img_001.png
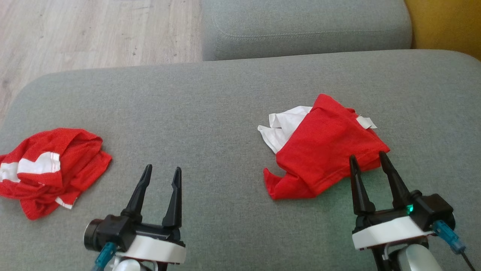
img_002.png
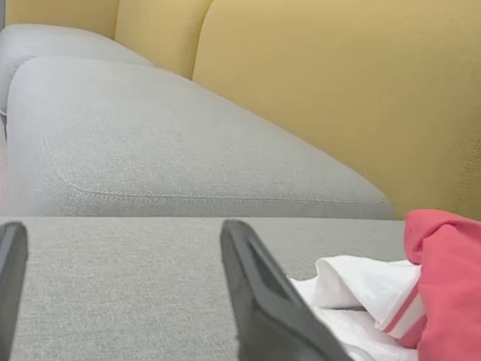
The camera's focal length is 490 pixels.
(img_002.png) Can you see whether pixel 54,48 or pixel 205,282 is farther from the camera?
Pixel 54,48, it's more distant.
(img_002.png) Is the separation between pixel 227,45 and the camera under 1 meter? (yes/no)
No
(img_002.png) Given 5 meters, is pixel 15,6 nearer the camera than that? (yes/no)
Yes
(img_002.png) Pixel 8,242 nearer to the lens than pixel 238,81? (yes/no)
Yes
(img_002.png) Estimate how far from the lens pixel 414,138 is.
It's 0.87 meters away.
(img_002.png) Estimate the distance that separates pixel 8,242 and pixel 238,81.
approx 1.35 meters
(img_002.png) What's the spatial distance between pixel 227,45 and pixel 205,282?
Best guess: 1.23 meters.
